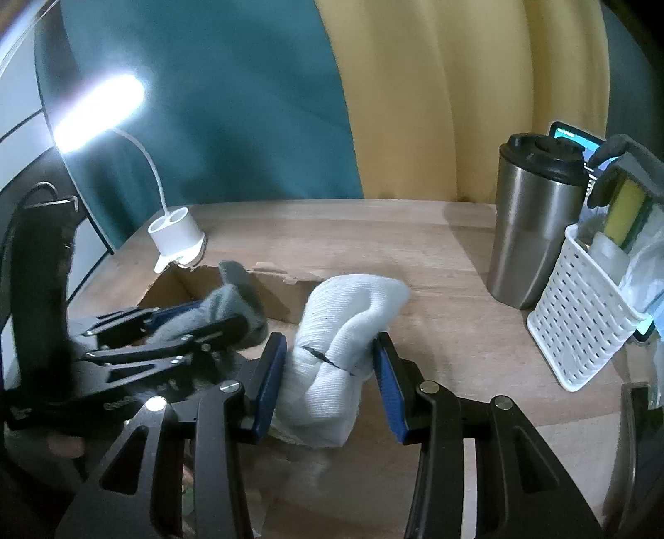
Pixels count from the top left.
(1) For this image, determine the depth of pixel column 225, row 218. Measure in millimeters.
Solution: approximately 483 millimetres
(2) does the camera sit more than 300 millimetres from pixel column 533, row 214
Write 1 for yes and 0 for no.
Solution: 0
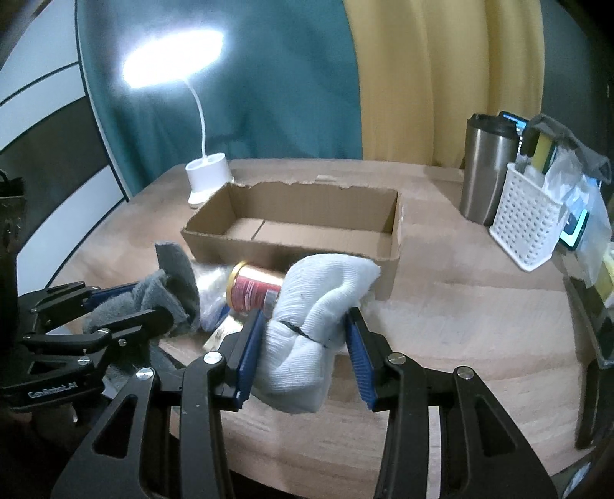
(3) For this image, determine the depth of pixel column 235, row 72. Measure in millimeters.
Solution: approximately 384 millimetres
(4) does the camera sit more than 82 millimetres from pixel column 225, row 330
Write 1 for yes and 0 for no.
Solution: 1
